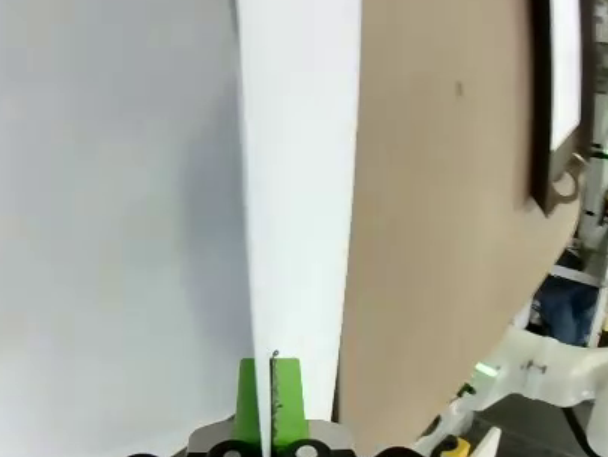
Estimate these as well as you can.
1. Please compare point (467, 200) and point (89, 294) and say which is nearer to the camera.
point (89, 294)
2. What's the camera's distance to point (511, 195) in centimetres? Leave out the unit.
59.2
3. distance camera point (414, 438)
Report lengths in centimetres. Leave out the unit.
54.2
4. So which is further, point (57, 180) or point (532, 200)?
point (532, 200)
5. Say how far point (511, 195) is from point (89, 294). Report lengths in centimetres. Leave out the unit.
50.9
6. How far off is point (9, 125) from whoever took this picture in centimetres? Leave out the unit.
16.5
7. Find the real distance, not the image one, between point (9, 125) and point (467, 200). Report lengths in centimetres. Leave out the unit.
41.5
8. How far are point (414, 438) and point (532, 200) from each other in centimetres? Leave out the unit.
33.7
